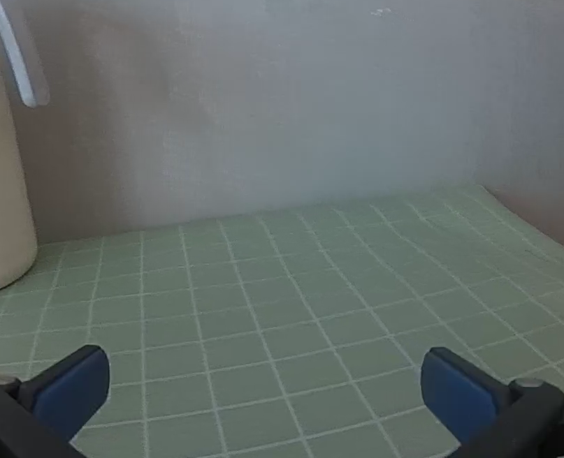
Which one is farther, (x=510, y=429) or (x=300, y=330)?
(x=300, y=330)

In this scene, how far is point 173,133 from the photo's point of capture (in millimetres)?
488

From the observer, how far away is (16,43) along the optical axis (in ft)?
1.071

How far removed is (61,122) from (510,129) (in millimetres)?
493

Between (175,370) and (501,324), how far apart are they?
0.659 ft

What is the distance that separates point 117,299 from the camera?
0.362 meters

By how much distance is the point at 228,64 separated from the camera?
47.9 centimetres

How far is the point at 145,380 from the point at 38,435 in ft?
0.707

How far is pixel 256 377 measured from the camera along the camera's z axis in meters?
0.275

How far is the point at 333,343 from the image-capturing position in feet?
0.990

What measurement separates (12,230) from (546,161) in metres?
0.597

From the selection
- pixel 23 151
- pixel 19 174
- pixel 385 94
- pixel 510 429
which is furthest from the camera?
pixel 385 94

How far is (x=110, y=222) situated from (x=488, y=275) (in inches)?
13.89

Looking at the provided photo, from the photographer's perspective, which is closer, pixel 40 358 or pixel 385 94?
pixel 40 358

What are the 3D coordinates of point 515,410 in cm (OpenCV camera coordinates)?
(4.0, 3.1, 7.8)

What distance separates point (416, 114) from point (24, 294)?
0.420 metres

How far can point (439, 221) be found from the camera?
47.2 centimetres

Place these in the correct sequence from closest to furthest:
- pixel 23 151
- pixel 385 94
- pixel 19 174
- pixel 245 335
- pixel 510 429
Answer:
1. pixel 510 429
2. pixel 245 335
3. pixel 19 174
4. pixel 23 151
5. pixel 385 94

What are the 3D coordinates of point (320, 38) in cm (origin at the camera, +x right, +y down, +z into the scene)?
(3.9, -18.8, 48.9)

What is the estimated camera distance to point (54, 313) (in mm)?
344

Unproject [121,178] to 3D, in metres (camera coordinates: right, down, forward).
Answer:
(-0.156, -0.049, 0.490)

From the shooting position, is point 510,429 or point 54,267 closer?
point 510,429

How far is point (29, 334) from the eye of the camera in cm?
31.9
